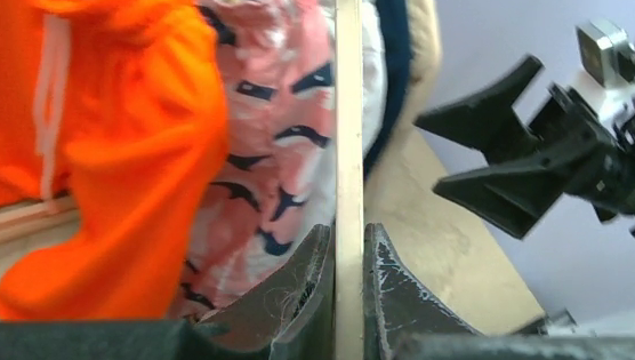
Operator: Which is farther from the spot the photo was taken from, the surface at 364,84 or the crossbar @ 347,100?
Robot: surface at 364,84
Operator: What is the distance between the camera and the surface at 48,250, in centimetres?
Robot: 60.3
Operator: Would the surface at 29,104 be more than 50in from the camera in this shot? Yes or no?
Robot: No.
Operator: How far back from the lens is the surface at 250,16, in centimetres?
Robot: 41.7
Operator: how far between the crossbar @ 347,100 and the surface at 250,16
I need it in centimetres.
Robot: 32.1
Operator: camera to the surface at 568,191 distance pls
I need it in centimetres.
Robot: 33.8
